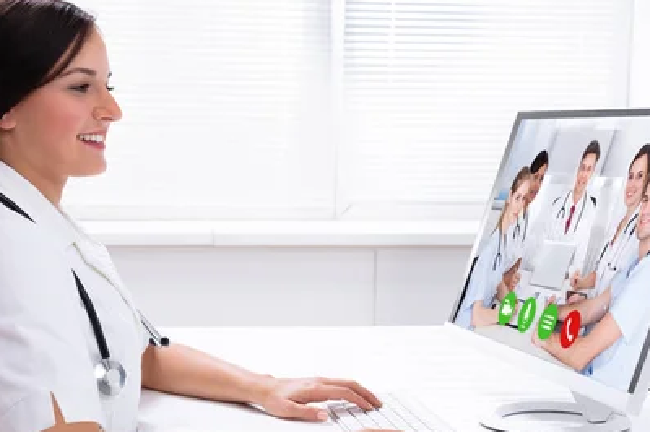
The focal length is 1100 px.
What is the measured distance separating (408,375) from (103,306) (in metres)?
0.59

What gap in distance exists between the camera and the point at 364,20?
10.7ft

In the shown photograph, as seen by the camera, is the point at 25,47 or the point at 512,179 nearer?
the point at 25,47

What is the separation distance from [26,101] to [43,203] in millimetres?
126

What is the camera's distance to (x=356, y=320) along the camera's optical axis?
3067 millimetres

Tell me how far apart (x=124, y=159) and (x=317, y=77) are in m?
0.61

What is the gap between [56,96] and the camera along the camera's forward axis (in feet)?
4.44

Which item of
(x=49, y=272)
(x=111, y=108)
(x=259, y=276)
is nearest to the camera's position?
(x=49, y=272)

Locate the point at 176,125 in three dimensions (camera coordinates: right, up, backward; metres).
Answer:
(-0.43, 0.26, -3.18)

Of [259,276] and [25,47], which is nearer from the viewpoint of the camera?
[25,47]

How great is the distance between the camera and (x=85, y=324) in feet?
4.22

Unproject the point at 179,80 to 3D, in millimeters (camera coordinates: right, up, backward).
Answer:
(-417, 389, -3173)

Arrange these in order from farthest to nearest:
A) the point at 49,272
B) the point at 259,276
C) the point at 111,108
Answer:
1. the point at 259,276
2. the point at 111,108
3. the point at 49,272

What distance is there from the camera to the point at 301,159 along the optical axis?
10.7 ft

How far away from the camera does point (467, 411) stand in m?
1.52

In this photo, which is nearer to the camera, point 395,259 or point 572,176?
point 572,176

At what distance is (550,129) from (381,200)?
1.76m

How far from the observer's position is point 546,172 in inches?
59.6

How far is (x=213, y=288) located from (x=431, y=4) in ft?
3.51

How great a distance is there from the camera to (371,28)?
129 inches

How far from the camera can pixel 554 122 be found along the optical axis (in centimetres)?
154

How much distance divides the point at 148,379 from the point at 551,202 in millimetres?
659

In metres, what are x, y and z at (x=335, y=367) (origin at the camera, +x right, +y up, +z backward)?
(0.02, -0.25, -1.81)
